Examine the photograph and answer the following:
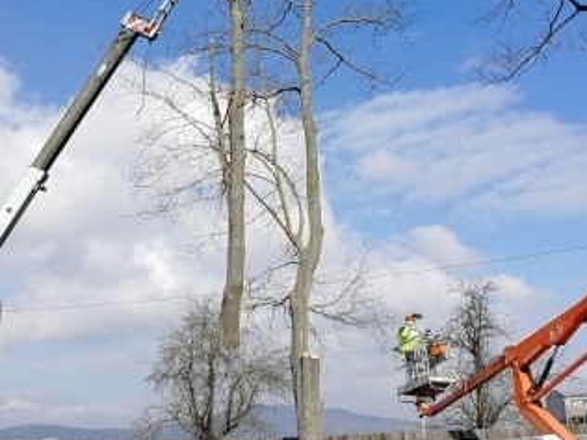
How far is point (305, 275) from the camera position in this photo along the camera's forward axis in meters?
17.9

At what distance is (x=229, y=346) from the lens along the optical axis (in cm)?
1307

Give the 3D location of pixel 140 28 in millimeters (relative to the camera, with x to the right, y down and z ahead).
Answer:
(-2730, -3441, 16651)

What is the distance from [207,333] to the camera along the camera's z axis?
133 ft

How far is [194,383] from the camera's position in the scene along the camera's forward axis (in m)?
42.6

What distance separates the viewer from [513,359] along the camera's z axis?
547 inches

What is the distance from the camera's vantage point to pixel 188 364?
42176 millimetres

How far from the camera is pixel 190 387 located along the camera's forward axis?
140 feet

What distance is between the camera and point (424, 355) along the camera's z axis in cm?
1515

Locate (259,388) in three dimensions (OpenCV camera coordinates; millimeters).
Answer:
(-1579, 8015, 43080)

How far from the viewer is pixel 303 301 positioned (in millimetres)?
17723
